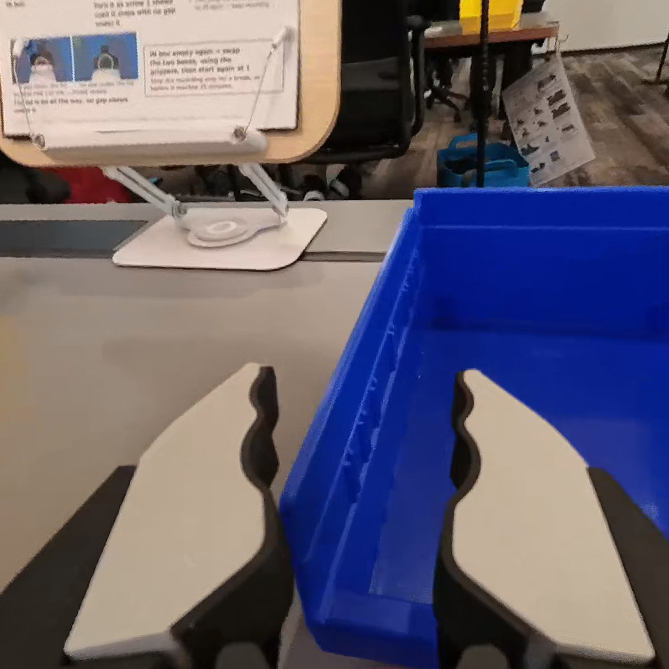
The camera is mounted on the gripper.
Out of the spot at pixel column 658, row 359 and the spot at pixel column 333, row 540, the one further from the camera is the spot at pixel column 658, row 359.
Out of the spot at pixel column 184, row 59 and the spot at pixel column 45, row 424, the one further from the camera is the spot at pixel column 184, row 59.
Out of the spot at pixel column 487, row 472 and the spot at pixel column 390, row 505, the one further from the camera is the spot at pixel column 390, row 505.
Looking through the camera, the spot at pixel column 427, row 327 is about 378 mm away.
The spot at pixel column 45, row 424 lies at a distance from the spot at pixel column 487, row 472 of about 354 mm.
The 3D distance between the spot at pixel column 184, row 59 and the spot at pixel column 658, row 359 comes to 450 mm.
